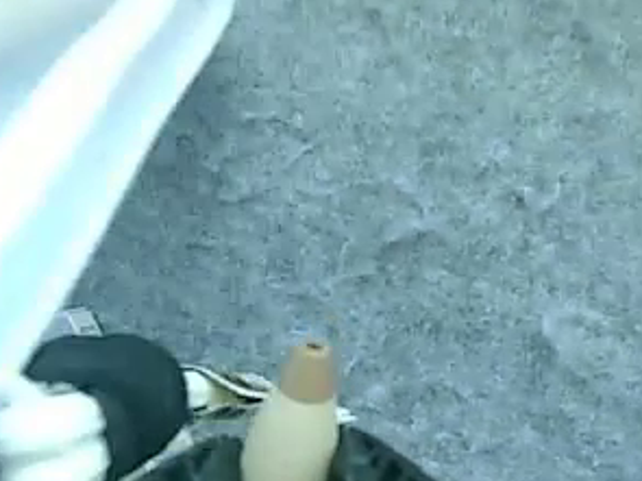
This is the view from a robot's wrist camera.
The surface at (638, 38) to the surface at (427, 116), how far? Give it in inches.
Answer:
2.4
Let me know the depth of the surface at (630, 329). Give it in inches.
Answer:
10.4
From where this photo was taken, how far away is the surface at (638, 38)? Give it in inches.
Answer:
10.4
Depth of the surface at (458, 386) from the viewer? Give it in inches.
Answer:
10.7
